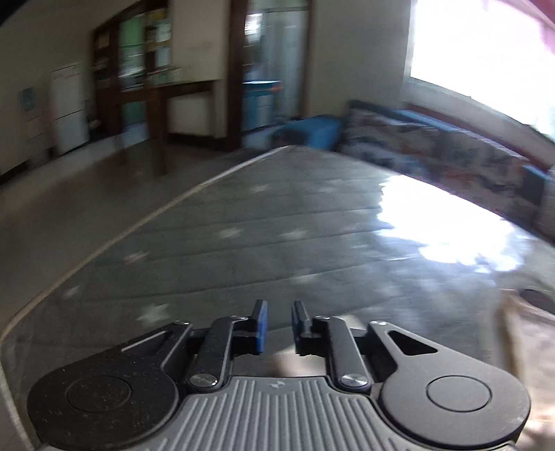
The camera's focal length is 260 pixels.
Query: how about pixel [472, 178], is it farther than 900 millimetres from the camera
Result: yes
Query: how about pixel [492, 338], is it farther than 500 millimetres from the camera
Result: no
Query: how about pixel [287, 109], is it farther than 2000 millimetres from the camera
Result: yes
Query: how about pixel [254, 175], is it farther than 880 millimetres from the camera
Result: no
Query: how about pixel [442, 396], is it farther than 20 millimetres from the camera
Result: yes
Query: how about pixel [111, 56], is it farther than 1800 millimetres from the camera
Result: yes
